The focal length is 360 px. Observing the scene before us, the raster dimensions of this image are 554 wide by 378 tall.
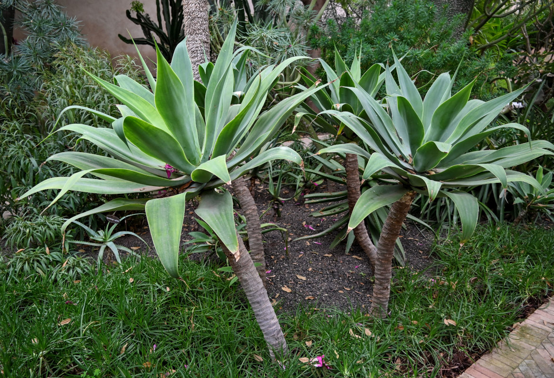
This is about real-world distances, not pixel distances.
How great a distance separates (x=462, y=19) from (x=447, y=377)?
376 centimetres

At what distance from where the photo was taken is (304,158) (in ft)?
14.2

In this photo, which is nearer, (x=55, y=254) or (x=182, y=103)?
(x=182, y=103)

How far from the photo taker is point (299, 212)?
11.1 ft

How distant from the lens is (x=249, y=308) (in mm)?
2145

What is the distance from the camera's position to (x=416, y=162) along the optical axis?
58.1 inches

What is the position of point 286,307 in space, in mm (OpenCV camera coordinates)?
(60, 733, 2258)

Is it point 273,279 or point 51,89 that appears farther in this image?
point 51,89

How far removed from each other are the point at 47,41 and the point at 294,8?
3.33 meters

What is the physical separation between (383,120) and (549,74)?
3.68 metres

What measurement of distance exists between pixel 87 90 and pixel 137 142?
289 cm

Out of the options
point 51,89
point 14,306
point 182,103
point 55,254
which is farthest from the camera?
point 51,89

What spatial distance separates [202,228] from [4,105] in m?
2.77

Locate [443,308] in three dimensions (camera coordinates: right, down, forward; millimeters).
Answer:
(1022, 732, 2238)

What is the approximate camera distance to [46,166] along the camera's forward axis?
3.36 meters

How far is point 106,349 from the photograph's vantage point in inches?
70.5

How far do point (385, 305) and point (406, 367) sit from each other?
32 cm

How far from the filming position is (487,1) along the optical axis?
4.68 meters

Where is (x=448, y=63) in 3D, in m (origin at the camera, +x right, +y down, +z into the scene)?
(1.48, -1.09, 3.15)

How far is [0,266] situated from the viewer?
2.55 m

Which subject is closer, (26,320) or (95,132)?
(95,132)

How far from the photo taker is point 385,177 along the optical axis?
2143mm

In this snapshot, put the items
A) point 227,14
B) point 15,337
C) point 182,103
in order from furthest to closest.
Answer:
point 227,14 → point 15,337 → point 182,103
